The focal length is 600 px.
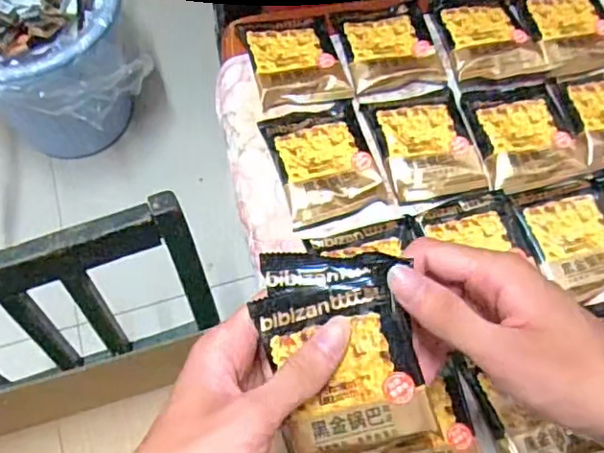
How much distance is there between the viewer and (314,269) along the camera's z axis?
311 mm

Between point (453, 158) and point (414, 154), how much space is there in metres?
0.030

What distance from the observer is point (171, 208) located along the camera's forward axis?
44.5cm

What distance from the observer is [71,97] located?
2.546ft

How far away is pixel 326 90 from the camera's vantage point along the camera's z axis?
475 millimetres

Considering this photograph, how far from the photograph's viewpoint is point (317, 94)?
1.562 feet

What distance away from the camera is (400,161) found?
17.62 inches

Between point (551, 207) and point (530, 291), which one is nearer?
point (530, 291)

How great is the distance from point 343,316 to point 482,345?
0.219 ft

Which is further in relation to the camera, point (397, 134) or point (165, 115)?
point (165, 115)

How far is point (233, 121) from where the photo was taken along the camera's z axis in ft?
1.556

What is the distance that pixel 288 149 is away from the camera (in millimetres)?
445

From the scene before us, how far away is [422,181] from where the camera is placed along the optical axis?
447mm

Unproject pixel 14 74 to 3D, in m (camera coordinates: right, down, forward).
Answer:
(-0.340, -0.180, 0.707)

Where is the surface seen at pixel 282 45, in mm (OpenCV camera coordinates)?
(-16, -147, 487)

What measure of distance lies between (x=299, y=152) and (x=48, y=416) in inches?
13.65

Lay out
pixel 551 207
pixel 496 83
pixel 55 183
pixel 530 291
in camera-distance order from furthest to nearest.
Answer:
1. pixel 55 183
2. pixel 496 83
3. pixel 551 207
4. pixel 530 291

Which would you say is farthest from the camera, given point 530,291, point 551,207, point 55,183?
point 55,183

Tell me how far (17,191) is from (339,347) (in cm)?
81.2

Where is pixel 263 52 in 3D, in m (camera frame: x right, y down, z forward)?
(-0.031, -0.140, 0.481)

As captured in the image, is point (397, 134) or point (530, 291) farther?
point (397, 134)

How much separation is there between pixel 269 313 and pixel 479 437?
170 mm

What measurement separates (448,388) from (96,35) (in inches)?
24.27
